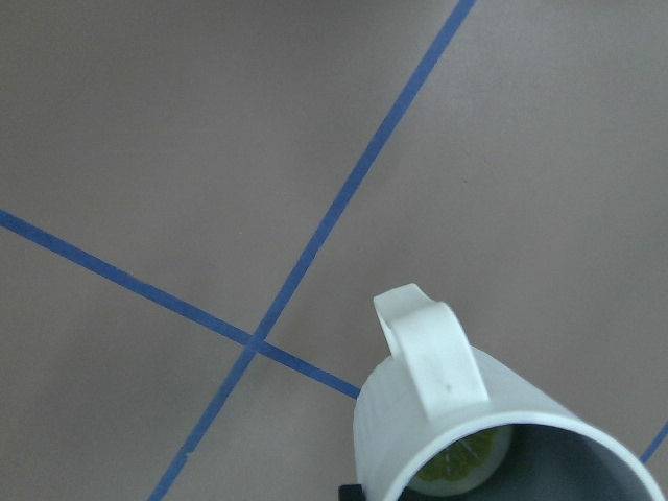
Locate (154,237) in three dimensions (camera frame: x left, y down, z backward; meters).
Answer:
(0.121, -0.011, -0.328)

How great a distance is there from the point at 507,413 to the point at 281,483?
0.303m

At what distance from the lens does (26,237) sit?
312 millimetres

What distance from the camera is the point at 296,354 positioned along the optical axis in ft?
1.210

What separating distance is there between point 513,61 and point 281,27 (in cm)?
16.6

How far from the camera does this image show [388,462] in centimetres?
14.1

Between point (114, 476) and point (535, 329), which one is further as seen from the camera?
point (535, 329)

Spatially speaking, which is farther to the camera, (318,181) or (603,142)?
(603,142)

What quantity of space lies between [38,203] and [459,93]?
0.292 metres

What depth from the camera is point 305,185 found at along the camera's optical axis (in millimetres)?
340

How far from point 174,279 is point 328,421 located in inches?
6.49

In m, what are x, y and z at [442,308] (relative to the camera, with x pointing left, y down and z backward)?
(-0.034, 0.018, -0.155)

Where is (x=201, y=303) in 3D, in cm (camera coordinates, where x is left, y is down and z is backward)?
(9.4, 3.5, -34.5)

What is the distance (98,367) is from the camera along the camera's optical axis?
0.340 m

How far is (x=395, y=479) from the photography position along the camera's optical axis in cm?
13.6

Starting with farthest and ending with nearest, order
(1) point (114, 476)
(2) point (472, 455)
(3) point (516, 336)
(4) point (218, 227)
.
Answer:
(3) point (516, 336), (1) point (114, 476), (4) point (218, 227), (2) point (472, 455)

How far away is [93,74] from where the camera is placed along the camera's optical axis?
0.298m

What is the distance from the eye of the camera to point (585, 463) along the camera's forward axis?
16.6 centimetres

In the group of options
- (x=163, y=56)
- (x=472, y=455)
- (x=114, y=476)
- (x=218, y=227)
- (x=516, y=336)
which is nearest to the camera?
(x=472, y=455)

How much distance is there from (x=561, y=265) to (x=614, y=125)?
11.6 cm

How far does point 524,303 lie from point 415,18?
0.770 ft

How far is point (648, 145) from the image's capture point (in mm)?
386

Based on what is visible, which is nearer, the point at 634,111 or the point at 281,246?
the point at 281,246
